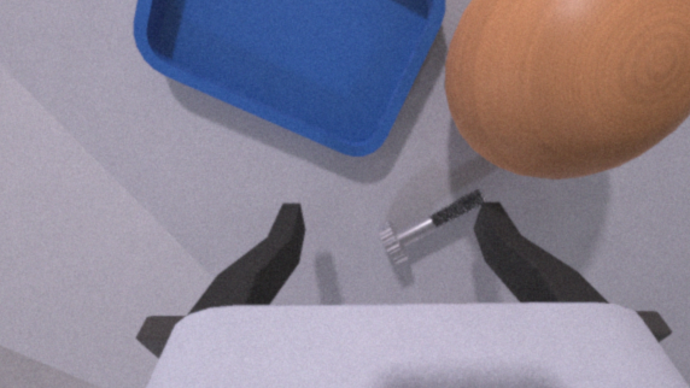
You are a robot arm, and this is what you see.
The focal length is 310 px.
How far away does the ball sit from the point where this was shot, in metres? 0.063
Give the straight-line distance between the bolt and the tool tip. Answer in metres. 0.022
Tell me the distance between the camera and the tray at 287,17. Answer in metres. 0.111
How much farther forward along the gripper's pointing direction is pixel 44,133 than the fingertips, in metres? 0.028
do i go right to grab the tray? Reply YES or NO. NO.
